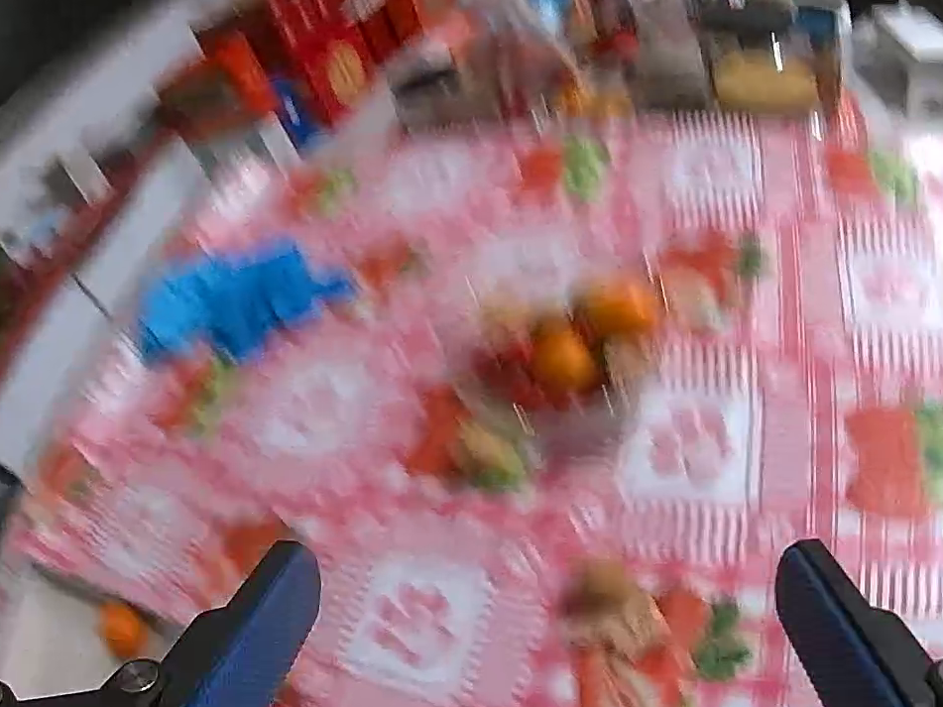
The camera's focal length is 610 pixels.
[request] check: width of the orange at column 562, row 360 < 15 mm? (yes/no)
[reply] no
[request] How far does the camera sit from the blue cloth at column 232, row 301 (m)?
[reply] 0.469 m
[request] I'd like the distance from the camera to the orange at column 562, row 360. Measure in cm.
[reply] 32.9 cm
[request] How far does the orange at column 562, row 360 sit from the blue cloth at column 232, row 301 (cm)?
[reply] 31.4 cm
